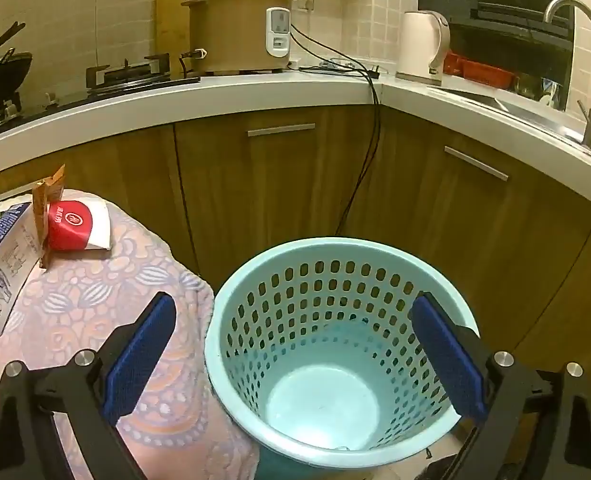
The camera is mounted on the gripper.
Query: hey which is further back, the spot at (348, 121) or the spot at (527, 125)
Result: The spot at (348, 121)
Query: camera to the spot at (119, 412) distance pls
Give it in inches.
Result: Roughly 2.3in
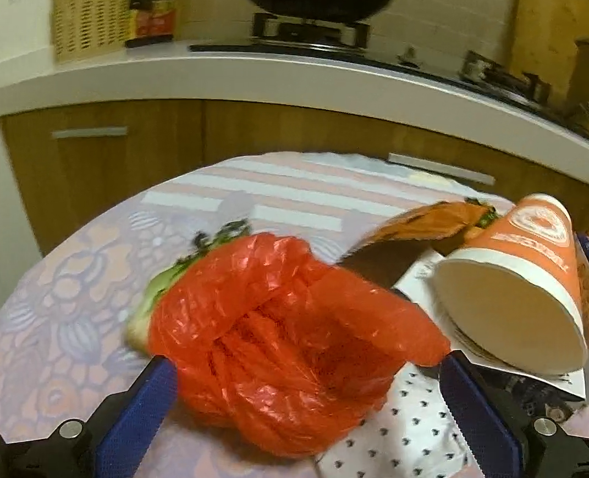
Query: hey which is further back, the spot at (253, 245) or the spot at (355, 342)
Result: The spot at (253, 245)
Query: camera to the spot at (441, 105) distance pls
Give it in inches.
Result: Roughly 13.0in
